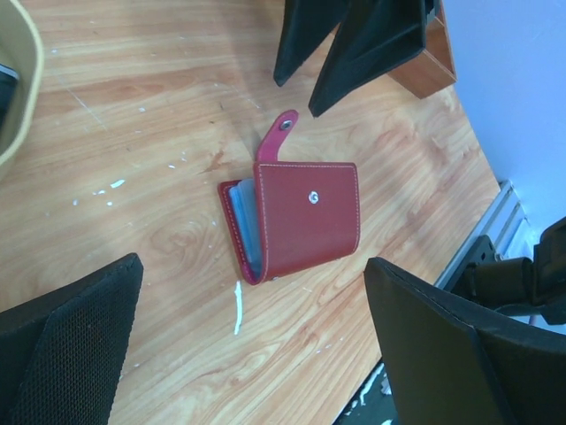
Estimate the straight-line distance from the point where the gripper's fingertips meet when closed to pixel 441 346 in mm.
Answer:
75

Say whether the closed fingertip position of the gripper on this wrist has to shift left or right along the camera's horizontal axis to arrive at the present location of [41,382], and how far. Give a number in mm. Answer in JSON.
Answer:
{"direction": "left", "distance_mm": 40}

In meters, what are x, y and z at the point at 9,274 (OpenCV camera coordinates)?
(-0.126, 0.029, 0.166)

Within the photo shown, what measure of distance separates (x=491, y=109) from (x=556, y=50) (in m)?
0.11

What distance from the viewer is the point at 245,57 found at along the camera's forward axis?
1.035ft

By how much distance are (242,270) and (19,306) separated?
16.8 cm

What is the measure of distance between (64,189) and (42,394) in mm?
141

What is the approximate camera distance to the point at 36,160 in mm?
187

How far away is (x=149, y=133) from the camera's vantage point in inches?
9.27

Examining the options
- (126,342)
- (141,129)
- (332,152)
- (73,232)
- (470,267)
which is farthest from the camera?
(470,267)

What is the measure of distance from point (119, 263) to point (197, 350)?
0.355ft

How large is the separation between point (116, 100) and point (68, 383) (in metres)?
0.18

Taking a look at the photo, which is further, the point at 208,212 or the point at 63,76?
the point at 208,212

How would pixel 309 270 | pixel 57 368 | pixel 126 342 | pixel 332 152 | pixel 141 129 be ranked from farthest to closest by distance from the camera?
1. pixel 332 152
2. pixel 309 270
3. pixel 141 129
4. pixel 126 342
5. pixel 57 368

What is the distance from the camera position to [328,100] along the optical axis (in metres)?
0.25

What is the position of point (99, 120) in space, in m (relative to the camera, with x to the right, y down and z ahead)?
(-0.107, -0.053, 0.215)

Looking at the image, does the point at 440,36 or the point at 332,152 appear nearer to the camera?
the point at 332,152

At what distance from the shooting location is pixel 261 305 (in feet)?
0.85

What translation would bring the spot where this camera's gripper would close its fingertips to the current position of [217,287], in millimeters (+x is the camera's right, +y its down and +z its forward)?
(-30, 27, 90)

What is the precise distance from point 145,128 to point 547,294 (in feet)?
1.28

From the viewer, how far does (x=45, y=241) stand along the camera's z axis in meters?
0.18

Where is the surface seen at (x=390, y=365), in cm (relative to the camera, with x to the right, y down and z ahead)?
(3.5, 5.0, 12.6)

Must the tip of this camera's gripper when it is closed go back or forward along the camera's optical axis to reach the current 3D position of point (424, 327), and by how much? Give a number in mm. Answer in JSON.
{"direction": "back", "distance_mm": 48}

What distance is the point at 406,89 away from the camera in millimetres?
506

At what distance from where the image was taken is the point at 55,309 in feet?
0.28

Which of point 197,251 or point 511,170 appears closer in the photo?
point 197,251

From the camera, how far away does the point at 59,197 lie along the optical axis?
0.621ft
